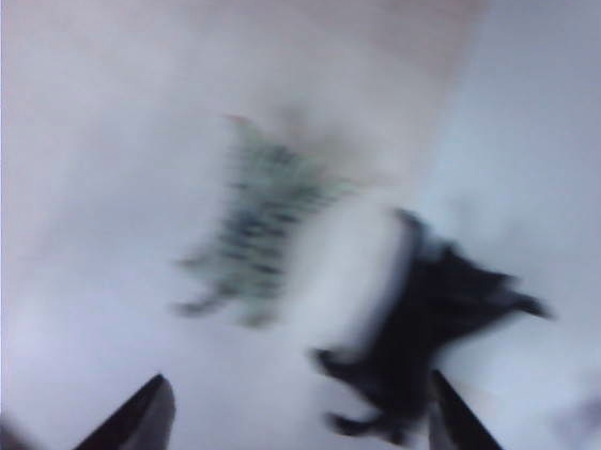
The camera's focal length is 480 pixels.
> Does the black animal at <428, 328> lie closer than 2 centimeters to the tips of the claw?
(A) Yes (B) No
B
